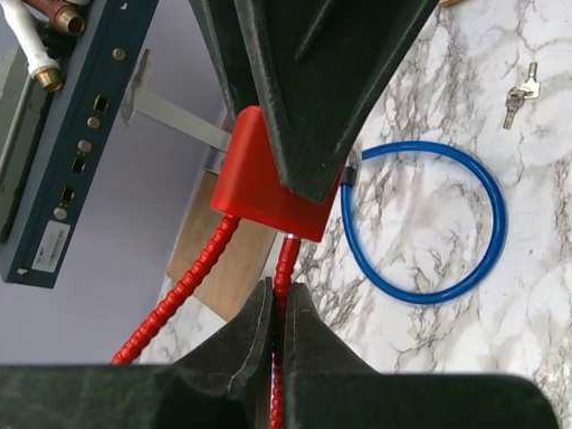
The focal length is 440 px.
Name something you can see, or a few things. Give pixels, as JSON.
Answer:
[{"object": "red cable", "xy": [280, 273]}]

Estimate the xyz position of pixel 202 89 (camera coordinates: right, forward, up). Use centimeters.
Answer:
(-15.2, 82.3, 22.8)

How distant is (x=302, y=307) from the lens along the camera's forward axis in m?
0.115

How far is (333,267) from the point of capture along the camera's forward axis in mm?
568

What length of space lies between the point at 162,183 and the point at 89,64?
39.8 centimetres

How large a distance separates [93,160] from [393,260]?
0.340 metres

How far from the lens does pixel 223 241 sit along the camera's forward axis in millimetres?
124

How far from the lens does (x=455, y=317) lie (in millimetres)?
444

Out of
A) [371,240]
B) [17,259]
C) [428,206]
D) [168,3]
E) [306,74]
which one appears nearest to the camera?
[306,74]

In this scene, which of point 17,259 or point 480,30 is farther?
point 480,30

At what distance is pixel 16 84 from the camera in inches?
17.45

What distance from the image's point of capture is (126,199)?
760 millimetres

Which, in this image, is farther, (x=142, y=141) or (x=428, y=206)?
(x=142, y=141)

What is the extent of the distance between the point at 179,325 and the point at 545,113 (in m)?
0.628

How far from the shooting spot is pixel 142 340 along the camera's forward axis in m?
0.119

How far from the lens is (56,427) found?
0.031m

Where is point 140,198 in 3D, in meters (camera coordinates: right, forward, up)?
(-0.254, 0.775, 0.027)

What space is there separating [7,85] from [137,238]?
38.6cm
